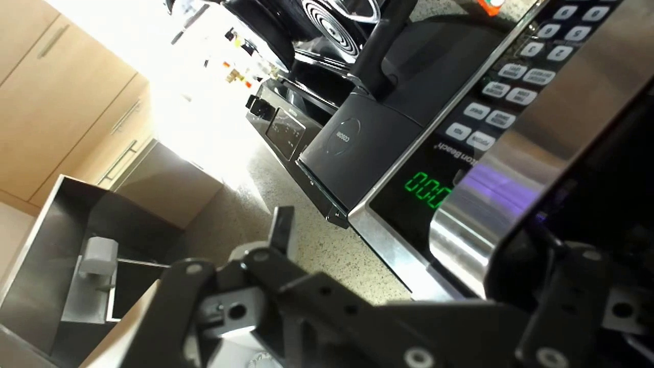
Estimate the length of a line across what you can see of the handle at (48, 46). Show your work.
True span ≈ 23.6 cm
Opposite edges: (38, 59), (66, 24)
Apparent span = √((66 - 38)² + (59 - 24)²) = 45 px
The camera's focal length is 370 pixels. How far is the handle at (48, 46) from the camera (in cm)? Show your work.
Distance from the camera = focal length × true span / apparent span = 370 × 23.6 / 45 = 194.0 cm
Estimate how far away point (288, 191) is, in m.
1.03
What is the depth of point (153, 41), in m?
2.20
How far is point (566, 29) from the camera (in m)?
0.23
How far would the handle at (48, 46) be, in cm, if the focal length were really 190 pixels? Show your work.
Distance from the camera = focal length × true span / apparent span = 190 × 23.6 / 45 = 99.6 cm
